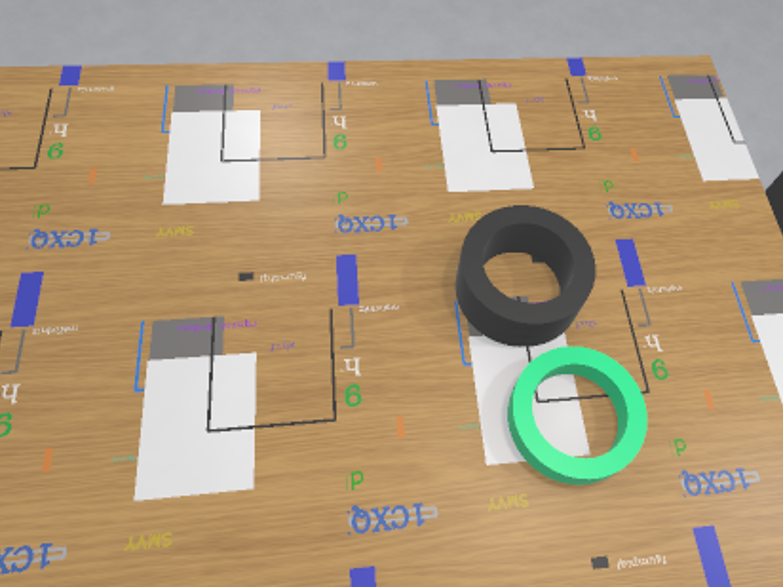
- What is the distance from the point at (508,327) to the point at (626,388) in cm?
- 10.6 centimetres
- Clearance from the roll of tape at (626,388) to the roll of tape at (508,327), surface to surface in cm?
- 1.4 centimetres
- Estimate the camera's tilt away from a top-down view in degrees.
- 27°
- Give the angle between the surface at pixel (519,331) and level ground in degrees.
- 89°
